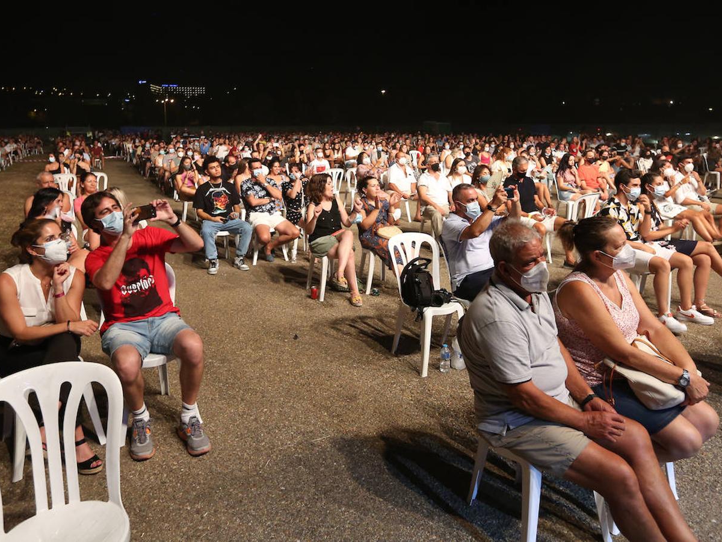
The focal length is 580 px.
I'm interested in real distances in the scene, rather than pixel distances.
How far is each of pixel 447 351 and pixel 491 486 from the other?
165 centimetres

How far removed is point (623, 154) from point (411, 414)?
51.8 ft

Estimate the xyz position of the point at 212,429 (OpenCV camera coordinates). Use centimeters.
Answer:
(-94, 100, 369)

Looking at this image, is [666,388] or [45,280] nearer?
[666,388]

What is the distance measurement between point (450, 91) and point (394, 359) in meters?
55.7

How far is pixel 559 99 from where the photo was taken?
47.6 meters

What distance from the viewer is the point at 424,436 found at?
3614 millimetres

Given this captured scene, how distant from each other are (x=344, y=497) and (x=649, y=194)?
17.4ft

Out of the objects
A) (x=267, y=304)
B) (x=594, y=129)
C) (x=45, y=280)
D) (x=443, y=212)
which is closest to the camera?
(x=45, y=280)

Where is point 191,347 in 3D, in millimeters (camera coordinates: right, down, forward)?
(-985, 445, 3372)

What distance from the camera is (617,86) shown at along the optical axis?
45.2 metres

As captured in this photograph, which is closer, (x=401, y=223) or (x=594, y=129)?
(x=401, y=223)

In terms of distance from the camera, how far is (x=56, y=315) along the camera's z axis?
10.7 ft

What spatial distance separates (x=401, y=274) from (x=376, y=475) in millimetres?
1949

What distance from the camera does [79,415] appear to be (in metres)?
3.72

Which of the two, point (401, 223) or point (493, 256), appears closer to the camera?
point (493, 256)

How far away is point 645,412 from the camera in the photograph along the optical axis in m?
2.69

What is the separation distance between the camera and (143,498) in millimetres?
2981

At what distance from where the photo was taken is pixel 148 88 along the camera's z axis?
241 ft

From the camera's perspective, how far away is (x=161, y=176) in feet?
55.0

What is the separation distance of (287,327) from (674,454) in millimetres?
3707

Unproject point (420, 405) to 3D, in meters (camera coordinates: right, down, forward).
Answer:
(0.42, 0.94, 4.03)

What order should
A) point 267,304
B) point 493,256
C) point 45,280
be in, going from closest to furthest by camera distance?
1. point 493,256
2. point 45,280
3. point 267,304
